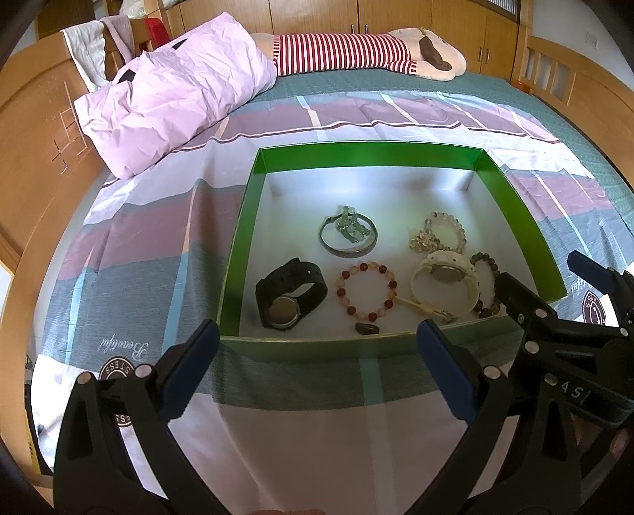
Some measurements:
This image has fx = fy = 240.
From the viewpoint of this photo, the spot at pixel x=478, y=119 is 443 mm away.
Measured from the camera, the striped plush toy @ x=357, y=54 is 657 mm away.
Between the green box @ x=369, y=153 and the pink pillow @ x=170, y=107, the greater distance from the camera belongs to the pink pillow.
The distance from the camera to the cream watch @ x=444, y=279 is 209 mm.
